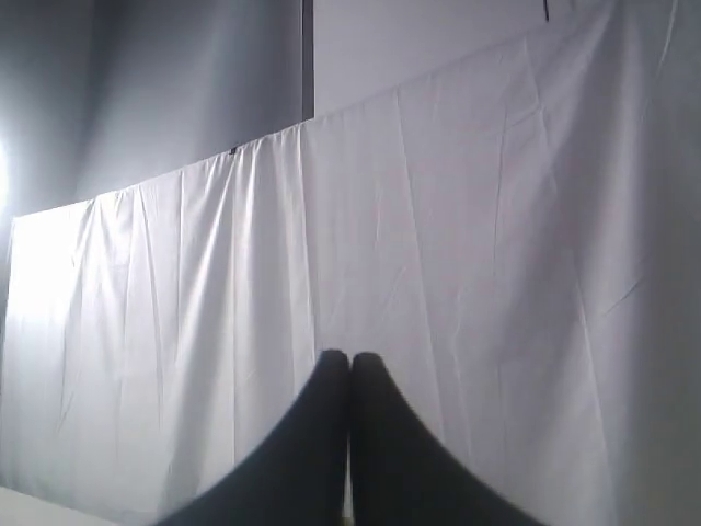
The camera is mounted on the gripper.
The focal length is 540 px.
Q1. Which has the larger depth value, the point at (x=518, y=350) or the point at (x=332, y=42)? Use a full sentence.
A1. Between the point at (x=518, y=350) and the point at (x=332, y=42), the more distant from the lens is the point at (x=332, y=42).

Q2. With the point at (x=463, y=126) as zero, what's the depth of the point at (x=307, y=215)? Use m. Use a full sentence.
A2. The camera's distance to the point at (x=307, y=215) is greater than its distance to the point at (x=463, y=126) by 0.15 m.

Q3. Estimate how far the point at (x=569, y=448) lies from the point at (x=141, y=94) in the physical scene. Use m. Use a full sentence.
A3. As the crow flies, the point at (x=141, y=94) to the point at (x=569, y=448) is 1.47 m.

